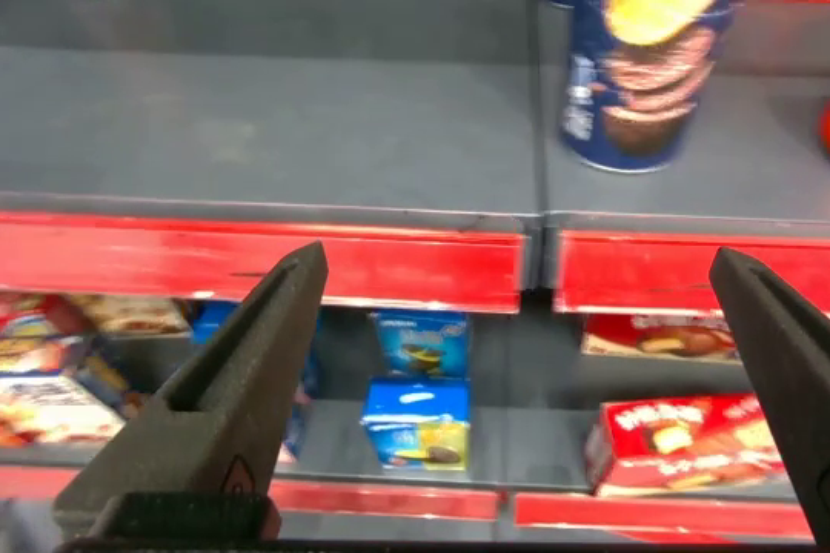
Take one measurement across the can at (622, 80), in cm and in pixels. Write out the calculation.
Actual size ≈ 5.9 cm
Edge pixels: (569, 74), (700, 89)
Size in the image = √((700 - 569)² + (89 - 74)²) = 132 px
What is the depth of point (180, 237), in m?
0.230
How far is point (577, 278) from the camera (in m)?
0.237
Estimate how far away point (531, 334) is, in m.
0.635
